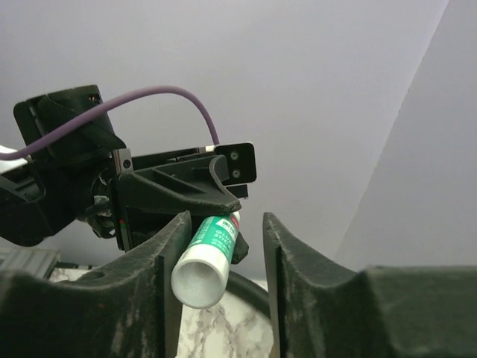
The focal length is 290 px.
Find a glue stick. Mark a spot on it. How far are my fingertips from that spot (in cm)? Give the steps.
Where the fingertips would meet: pixel (229, 219), depth ≈ 14.9 cm
Glue stick: pixel (199, 277), depth ≈ 10.5 cm
Ahead = object depth - fingertip depth = 10.5 - 14.9 = -4.4 cm
Right of the fingertips ≈ -0.9 cm
Down from the fingertips ≈ 1.5 cm
Distance = sqrt(ahead^2 + right^2 + down^2) = sqrt((-4.4)^2 + (-0.9)^2 + 1.5^2) = 4.7 cm
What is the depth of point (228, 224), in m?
0.139
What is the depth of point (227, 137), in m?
0.654
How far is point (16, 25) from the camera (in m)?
0.494
